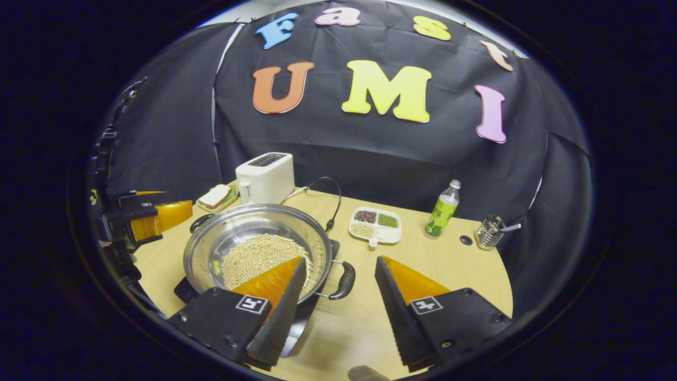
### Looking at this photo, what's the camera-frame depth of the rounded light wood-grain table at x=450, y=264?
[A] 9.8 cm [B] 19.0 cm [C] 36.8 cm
[C] 36.8 cm

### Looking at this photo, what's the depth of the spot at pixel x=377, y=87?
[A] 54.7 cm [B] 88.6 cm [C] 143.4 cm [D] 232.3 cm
[A] 54.7 cm

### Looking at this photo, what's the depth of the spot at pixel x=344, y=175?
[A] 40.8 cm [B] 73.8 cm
[B] 73.8 cm

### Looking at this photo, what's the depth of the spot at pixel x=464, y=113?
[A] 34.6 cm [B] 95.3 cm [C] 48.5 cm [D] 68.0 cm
[C] 48.5 cm

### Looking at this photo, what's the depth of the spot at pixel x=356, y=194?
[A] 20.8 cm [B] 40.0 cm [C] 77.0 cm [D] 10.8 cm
[C] 77.0 cm

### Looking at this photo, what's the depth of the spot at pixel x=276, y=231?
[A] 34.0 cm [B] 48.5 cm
[A] 34.0 cm

